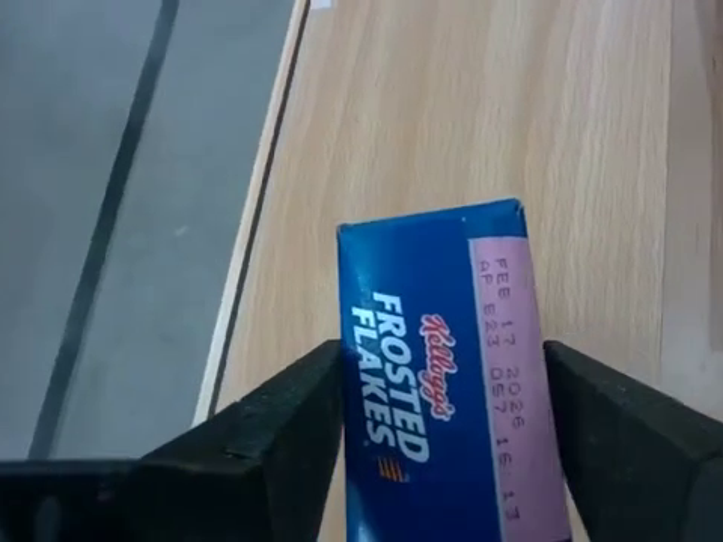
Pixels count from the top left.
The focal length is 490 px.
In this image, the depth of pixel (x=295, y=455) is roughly 7.3 cm.
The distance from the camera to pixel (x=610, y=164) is 21.0 cm.
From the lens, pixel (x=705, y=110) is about 24.3 cm away.
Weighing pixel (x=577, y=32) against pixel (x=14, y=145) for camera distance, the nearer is pixel (x=577, y=32).
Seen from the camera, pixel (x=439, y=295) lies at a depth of 9.1 cm.
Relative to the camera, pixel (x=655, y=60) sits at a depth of 21.5 cm.
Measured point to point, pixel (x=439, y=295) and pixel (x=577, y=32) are 20.7 cm apart.
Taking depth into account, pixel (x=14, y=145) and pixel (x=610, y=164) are 207.9 cm apart.
